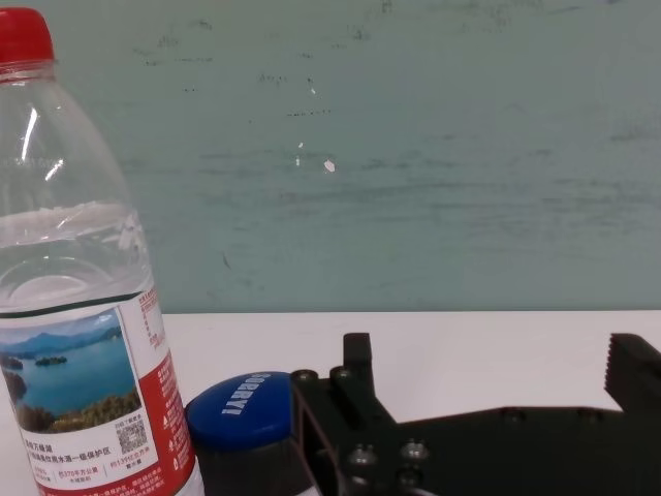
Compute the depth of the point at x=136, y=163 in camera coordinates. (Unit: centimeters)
roughly 54.5 cm
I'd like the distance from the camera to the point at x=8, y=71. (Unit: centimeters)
roughly 21.8 cm
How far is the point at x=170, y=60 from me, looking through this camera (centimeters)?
roughly 50.3 cm
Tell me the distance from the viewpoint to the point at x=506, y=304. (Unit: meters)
roughly 0.495 m
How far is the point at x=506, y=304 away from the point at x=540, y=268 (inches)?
roughly 1.6 in
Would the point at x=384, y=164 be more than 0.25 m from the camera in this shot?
yep
